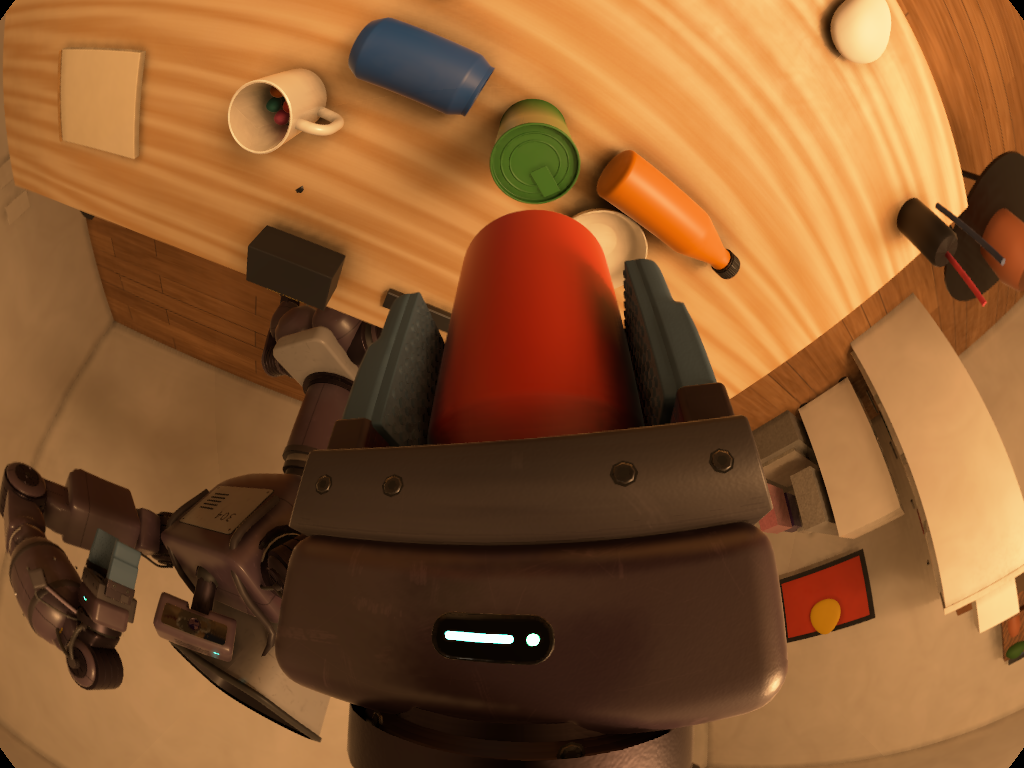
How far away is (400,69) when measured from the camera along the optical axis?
223mm

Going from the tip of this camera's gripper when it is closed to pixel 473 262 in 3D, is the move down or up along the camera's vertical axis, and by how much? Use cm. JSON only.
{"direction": "up", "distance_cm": 2.2}

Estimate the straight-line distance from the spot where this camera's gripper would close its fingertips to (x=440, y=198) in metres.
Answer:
0.330

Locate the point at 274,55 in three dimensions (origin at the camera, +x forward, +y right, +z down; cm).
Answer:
(22.9, -24.5, -33.9)

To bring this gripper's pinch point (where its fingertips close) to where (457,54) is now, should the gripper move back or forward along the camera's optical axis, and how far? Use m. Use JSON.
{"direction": "forward", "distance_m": 0.094}

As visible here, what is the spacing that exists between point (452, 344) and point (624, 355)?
52mm

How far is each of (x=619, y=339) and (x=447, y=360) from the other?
5.2 centimetres

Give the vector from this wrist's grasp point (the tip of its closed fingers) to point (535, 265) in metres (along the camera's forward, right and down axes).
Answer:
(-0.012, 0.002, -0.015)

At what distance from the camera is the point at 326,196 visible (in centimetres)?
37.6

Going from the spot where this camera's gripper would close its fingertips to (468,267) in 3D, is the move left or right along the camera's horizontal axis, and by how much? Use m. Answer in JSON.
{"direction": "left", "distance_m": 0.022}

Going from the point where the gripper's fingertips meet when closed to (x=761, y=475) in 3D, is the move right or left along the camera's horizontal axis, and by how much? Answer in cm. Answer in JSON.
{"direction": "right", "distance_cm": 3.7}

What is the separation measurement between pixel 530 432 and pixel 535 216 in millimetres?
94

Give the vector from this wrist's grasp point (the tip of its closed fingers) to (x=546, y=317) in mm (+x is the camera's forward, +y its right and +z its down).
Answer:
(-28, 3, 5)

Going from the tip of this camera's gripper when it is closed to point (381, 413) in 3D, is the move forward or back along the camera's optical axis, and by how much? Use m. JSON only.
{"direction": "back", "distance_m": 0.038}

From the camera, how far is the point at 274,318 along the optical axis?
3.146 ft

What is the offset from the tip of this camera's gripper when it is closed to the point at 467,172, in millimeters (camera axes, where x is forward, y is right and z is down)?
(233, -54, -204)

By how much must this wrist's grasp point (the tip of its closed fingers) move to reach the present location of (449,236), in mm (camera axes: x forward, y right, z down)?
(299, -81, -154)

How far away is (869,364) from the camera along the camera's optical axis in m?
1.338

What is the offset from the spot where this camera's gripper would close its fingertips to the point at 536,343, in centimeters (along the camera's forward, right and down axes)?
(-3.4, 0.0, 1.3)

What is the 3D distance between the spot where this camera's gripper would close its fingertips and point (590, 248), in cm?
3.8
